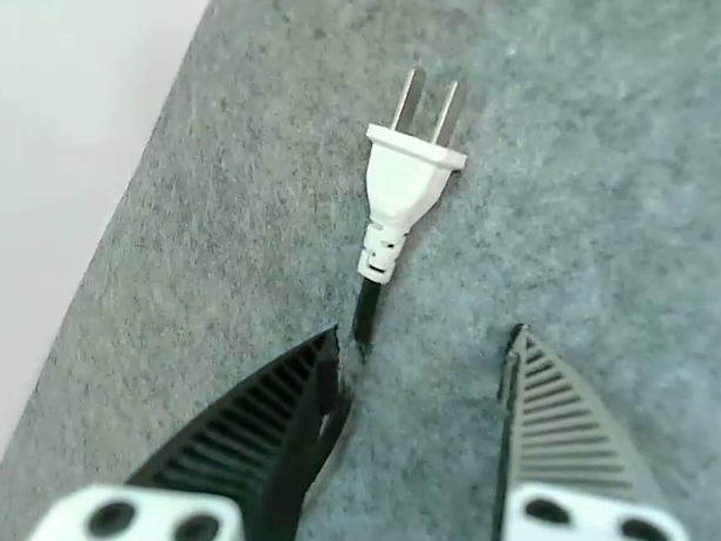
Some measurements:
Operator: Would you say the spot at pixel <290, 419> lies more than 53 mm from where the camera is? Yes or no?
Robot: Yes
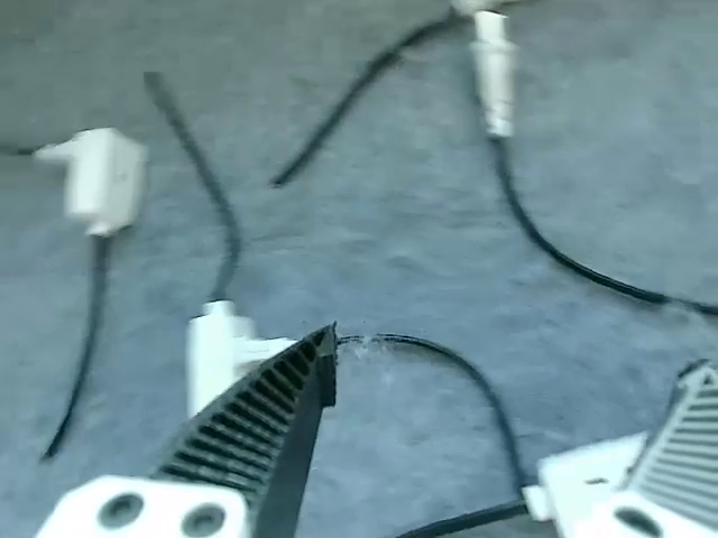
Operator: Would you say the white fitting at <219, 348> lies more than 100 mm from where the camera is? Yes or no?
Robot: Yes
